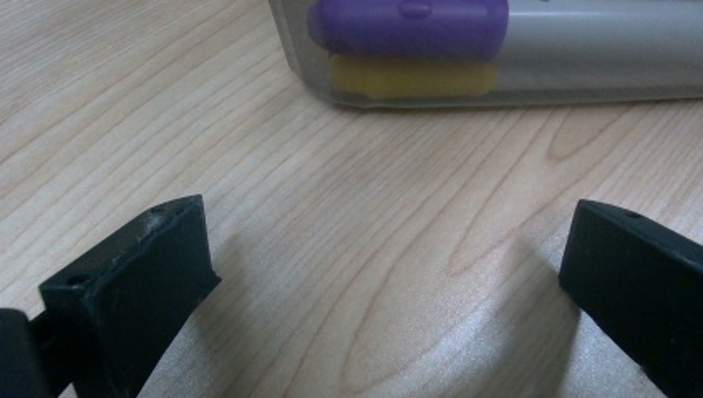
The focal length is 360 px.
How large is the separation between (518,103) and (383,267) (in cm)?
7.1

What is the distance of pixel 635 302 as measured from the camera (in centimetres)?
6.8

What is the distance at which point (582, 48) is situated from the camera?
98 mm

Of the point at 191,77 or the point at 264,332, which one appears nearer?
the point at 264,332

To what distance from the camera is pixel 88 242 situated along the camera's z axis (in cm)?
10.0

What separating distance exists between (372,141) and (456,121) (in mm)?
29

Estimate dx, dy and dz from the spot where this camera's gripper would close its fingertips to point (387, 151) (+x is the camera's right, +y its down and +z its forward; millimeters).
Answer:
(2, -23, 1)

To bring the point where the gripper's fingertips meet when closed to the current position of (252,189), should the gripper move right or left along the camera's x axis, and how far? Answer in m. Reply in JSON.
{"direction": "left", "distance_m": 0.039}

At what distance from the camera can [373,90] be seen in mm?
109

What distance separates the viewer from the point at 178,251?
0.072 m

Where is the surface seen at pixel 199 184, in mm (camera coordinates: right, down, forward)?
(-46, -4, 108)

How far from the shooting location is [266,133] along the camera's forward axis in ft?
0.381

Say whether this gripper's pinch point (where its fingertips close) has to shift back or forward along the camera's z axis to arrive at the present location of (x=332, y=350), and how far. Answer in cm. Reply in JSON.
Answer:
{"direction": "back", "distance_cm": 2.3}

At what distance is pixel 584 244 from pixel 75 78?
0.535 feet

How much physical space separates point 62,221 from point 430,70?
0.114 metres

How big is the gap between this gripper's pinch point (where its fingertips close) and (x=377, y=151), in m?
0.023

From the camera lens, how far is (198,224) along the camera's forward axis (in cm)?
7.9

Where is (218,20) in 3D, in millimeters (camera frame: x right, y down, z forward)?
(-51, -68, 136)

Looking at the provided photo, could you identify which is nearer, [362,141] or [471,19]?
[471,19]

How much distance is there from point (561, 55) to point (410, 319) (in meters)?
0.084

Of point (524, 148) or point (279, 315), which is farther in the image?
point (524, 148)

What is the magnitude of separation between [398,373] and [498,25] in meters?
0.089

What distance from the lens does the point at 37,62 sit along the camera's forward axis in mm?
127

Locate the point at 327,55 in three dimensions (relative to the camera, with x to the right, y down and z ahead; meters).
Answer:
(-0.007, -0.040, 0.101)

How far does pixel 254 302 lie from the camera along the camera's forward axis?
0.311ft
